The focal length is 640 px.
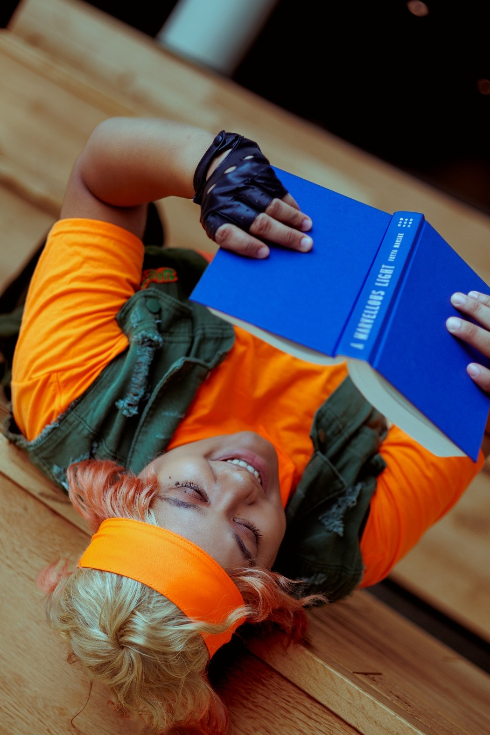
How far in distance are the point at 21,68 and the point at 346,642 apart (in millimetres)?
1429

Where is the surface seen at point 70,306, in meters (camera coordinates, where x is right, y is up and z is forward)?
(-0.25, 0.09, 0.91)

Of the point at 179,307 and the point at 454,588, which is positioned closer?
the point at 179,307

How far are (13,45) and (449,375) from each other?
1.40 m

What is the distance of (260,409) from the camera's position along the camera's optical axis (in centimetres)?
105

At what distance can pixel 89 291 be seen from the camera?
918 millimetres

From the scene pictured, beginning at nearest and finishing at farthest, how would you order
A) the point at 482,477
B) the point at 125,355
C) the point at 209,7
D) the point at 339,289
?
the point at 339,289
the point at 125,355
the point at 482,477
the point at 209,7

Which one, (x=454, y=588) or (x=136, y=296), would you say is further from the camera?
(x=454, y=588)

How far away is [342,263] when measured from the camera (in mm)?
638

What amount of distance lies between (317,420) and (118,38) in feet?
3.77

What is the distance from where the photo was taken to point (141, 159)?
846 mm

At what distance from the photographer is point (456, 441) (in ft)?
1.92

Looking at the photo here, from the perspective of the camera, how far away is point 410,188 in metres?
1.45

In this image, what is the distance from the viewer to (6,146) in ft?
4.84

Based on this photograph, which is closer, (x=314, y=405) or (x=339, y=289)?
(x=339, y=289)

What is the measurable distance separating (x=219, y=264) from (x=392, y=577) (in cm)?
97

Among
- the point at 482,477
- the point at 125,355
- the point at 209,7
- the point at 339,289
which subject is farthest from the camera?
the point at 209,7

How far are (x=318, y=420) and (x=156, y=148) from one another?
48cm

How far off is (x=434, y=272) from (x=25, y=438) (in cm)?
60

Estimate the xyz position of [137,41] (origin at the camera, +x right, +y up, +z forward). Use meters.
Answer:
(-0.26, 0.80, 1.59)

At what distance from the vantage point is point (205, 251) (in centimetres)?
143

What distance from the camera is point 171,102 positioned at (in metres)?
1.54

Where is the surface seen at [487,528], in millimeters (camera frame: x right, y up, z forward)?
(489, -326, 1281)
